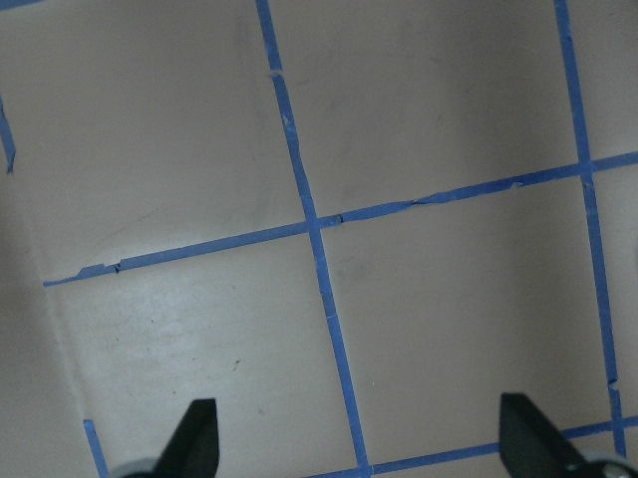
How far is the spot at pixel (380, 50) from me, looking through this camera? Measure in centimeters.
The range from the camera to the spot at pixel (380, 50) is 38.8 centimeters.

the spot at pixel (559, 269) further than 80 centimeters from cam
no

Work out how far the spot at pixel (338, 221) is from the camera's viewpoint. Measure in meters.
From where the picture was taken, the spot at pixel (338, 221) is about 0.408 meters away.

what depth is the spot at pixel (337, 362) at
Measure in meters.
The spot at pixel (337, 362) has a depth from the camera of 0.427 meters.

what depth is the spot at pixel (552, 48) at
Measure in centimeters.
The spot at pixel (552, 48) lies at roughly 38.4 centimeters from the camera.

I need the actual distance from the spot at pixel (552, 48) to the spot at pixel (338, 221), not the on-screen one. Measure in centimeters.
The real-world distance between the spot at pixel (552, 48) and the spot at pixel (338, 221) is approximately 23.0 centimeters.

